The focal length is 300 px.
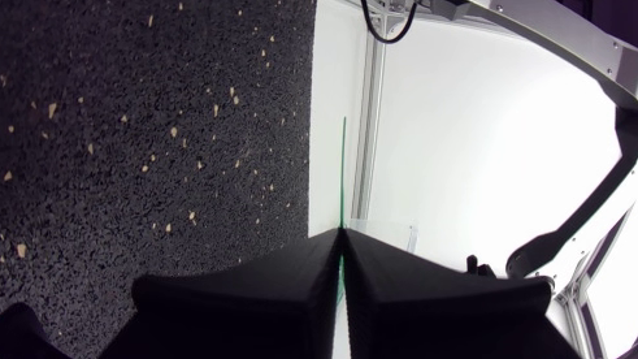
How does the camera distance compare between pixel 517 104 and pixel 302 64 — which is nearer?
pixel 302 64

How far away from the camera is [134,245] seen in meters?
0.135

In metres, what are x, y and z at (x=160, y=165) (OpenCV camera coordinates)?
(-0.088, -0.006, 0.146)

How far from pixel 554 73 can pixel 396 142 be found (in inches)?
17.40

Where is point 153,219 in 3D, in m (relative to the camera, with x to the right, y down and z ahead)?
(-0.094, 0.024, 0.148)

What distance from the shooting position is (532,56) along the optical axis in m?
0.503

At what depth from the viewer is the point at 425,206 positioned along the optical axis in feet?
2.512

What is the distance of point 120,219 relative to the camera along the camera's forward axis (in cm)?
12.4

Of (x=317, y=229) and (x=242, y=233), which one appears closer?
(x=242, y=233)

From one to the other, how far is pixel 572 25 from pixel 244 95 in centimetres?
30.1

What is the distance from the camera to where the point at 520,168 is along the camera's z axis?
24.57 inches

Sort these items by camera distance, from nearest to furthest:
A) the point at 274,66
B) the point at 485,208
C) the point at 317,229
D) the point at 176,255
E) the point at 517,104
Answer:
the point at 176,255 < the point at 274,66 < the point at 317,229 < the point at 517,104 < the point at 485,208

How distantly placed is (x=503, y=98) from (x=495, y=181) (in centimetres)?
21.8

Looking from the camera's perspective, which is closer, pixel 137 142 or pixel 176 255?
pixel 137 142

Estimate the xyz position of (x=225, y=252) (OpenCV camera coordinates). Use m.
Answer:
(-0.076, 0.060, 0.226)

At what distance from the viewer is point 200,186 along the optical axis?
0.604ft

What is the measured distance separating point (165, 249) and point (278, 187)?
0.155 meters

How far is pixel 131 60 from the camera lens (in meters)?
0.111

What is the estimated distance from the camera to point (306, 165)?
36.0 cm

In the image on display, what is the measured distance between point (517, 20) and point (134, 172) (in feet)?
1.018

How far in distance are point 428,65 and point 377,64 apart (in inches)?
4.72

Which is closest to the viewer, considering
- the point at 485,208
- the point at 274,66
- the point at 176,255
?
the point at 176,255

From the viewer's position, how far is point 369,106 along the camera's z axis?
2.189ft
